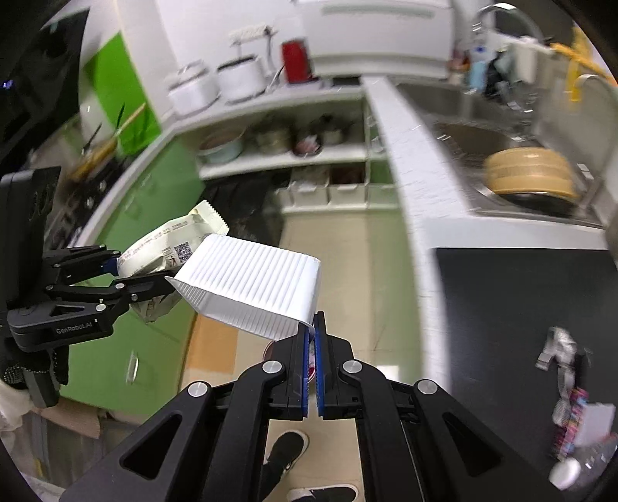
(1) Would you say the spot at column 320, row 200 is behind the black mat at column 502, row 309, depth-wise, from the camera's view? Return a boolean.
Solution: true
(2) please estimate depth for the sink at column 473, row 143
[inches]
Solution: ~17.6 in
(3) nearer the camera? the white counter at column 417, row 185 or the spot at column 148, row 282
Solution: the spot at column 148, row 282
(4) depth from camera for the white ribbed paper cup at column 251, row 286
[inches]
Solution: ~4.2 in
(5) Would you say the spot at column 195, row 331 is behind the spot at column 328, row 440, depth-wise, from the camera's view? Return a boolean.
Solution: true
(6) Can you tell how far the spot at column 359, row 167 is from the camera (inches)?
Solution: ~52.3 in
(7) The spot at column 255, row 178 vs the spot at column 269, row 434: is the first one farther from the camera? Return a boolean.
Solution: true
